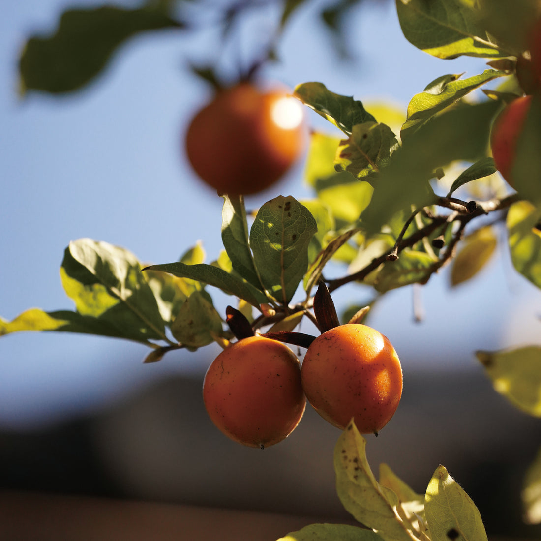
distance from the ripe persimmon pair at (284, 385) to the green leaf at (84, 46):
84 mm.
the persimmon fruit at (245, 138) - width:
25 mm.
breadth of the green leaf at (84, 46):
15 mm.
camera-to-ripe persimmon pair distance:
172 mm.
